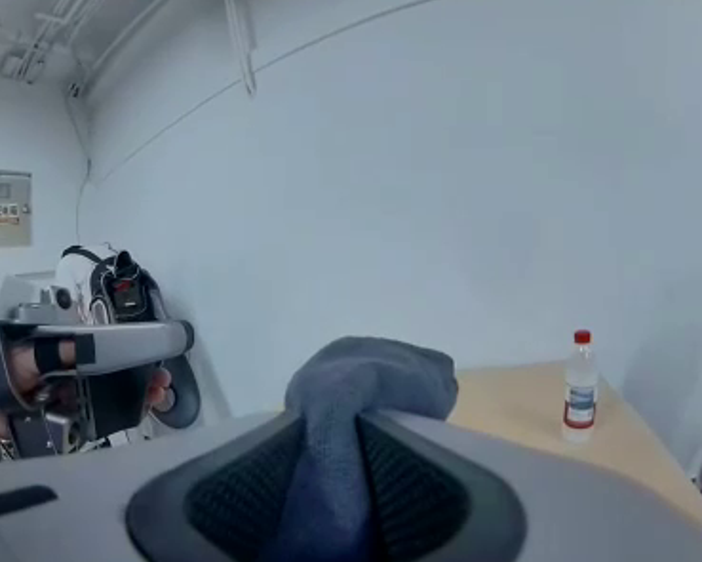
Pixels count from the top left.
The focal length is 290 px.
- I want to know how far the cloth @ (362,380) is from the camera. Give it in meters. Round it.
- 0.11 meters
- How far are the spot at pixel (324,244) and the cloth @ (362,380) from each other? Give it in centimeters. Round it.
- 102 centimeters
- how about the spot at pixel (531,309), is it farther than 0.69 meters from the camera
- Yes
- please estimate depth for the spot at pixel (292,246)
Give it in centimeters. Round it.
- 116 centimeters
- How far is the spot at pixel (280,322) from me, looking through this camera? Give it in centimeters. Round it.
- 121 centimeters
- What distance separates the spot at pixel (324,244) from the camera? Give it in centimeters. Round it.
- 111 centimeters
